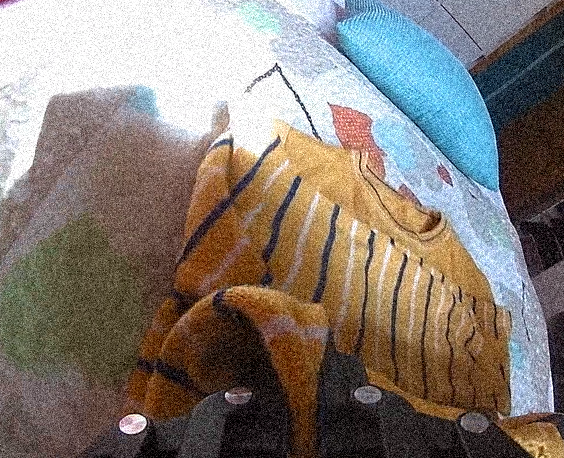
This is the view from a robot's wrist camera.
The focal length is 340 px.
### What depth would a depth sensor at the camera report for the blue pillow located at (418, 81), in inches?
19 inches

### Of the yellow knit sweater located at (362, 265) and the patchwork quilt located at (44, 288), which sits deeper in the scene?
the yellow knit sweater

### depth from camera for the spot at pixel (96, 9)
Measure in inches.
10 inches

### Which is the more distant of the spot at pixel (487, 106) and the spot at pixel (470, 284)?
the spot at pixel (487, 106)

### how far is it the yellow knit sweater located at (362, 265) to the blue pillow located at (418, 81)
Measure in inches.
15 inches

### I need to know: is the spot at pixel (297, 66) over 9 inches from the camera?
yep

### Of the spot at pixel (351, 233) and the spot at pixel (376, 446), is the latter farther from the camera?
nope

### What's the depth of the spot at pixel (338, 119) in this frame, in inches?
16 inches

